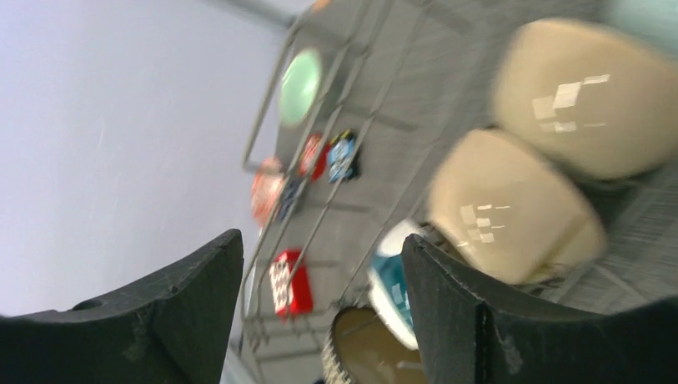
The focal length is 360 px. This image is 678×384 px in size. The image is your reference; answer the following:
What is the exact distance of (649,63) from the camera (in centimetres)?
17.3

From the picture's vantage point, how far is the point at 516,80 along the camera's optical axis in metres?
0.216

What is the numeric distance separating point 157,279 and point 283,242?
1.894 ft

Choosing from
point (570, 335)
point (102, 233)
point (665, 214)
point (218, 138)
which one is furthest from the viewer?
point (218, 138)

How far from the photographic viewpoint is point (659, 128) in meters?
0.183

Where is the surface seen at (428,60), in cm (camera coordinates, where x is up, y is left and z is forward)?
(15.6, -10.6, 43.2)

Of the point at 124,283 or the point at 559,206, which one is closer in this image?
the point at 559,206

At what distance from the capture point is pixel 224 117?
74.3cm

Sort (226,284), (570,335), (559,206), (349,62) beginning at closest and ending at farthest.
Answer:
(570,335) → (226,284) → (559,206) → (349,62)

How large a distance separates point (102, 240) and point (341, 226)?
1.466 feet

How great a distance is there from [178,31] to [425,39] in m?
0.481

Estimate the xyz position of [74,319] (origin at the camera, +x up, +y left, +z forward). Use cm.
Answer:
(-1.9, 3.9, 5.2)

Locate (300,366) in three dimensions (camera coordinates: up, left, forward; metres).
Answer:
(-0.279, 0.062, 0.573)

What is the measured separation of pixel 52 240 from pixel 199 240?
0.813 feet

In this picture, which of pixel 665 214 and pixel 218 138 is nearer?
pixel 665 214

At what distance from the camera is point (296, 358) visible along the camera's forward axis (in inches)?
23.00

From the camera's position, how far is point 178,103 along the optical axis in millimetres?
685

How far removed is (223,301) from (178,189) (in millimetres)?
655

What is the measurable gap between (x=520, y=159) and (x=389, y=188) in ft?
0.829

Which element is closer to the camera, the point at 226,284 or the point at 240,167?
the point at 226,284

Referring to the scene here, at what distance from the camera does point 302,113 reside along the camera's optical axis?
0.543 metres

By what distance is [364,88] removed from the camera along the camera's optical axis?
522mm

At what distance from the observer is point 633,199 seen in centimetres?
26.2
